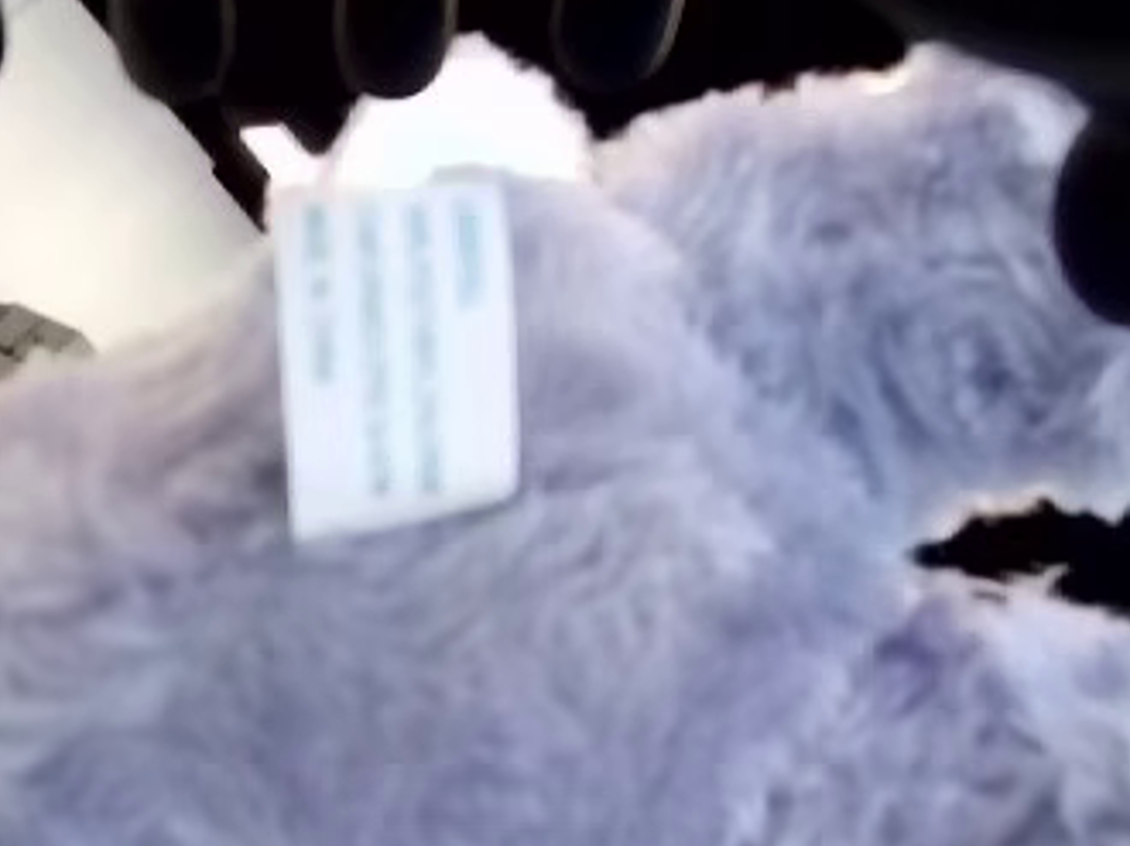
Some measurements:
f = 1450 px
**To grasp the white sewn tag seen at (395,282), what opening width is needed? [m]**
Just about 0.018 metres.

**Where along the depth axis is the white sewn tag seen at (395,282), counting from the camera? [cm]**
It's roughly 10.8 centimetres from the lens.

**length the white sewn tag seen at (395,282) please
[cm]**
close to 2.5 centimetres

